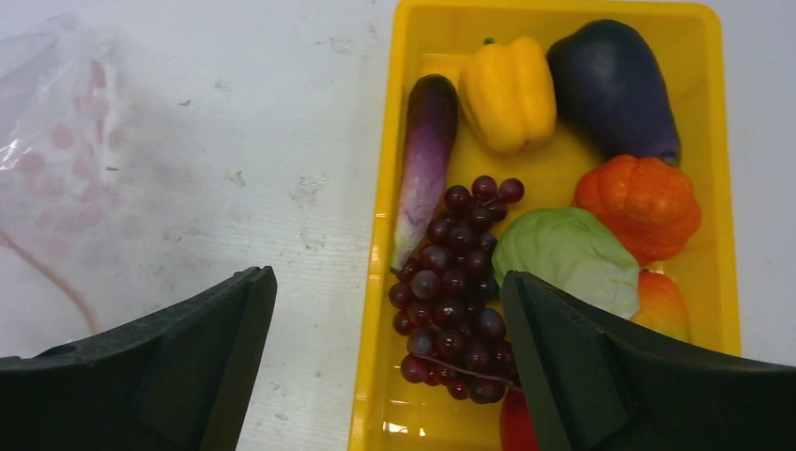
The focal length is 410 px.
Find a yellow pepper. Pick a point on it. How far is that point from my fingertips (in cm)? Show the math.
Where the fingertips would meet: pixel (386, 275), depth ≈ 14.9 cm
Yellow pepper: pixel (507, 94), depth ≈ 29.8 cm
Ahead = object depth − fingertip depth = 29.8 − 14.9 = 14.9 cm
Right of the fingertips ≈ 8.5 cm
Down from the fingertips ≈ -11.4 cm
Distance = √(ahead² + right² + down²) = √(14.9² + 8.5² + (-11.4)²) = 20.6 cm
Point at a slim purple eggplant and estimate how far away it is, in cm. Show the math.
Pixel: (432, 110)
Edge pixels: (403, 171), (446, 175)
Span in the image = √((446 − 403)² + (175 − 171)²) = 43 px
Physical span ≈ 3.3 cm
Depth = focal length × physical span / span in the image = 410 × 3.3 / 43 = 31.5 cm
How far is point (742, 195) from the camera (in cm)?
33.8
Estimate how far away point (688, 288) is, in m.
0.294
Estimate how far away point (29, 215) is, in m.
0.377
